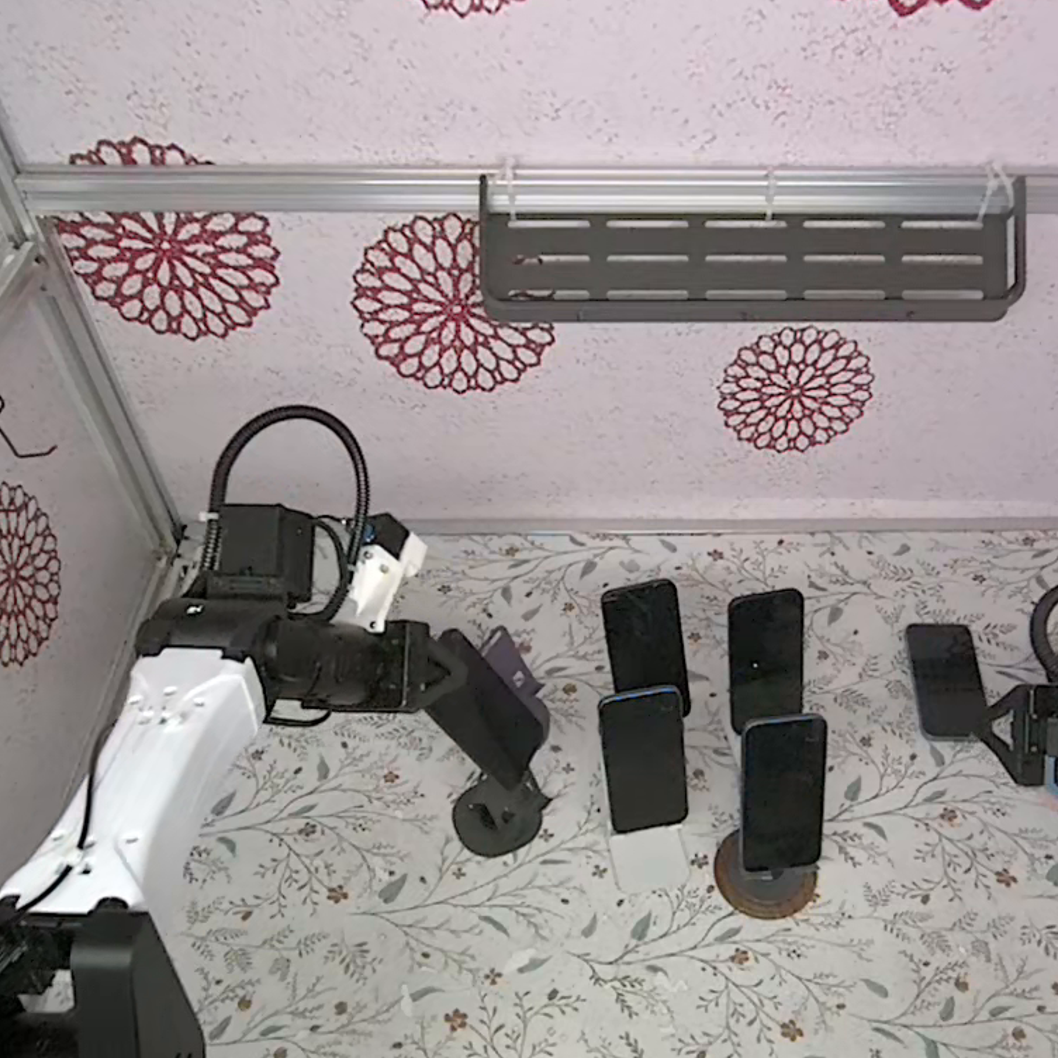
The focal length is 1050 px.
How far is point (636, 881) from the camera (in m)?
0.947
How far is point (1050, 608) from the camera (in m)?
0.633
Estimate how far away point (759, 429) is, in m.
1.194
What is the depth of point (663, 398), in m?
1.149
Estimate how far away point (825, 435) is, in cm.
120.2
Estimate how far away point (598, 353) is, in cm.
111.3
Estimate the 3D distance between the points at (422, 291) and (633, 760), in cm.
51.7
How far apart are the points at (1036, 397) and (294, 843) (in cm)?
90.9
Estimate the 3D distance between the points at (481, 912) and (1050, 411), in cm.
81.7
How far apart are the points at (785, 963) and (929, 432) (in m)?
0.626
